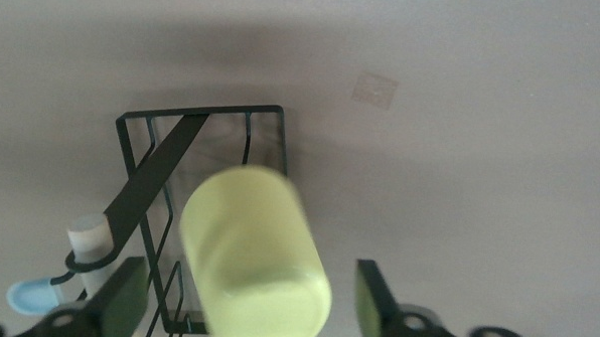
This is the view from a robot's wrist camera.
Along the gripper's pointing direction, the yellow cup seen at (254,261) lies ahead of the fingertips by 0.6 cm.
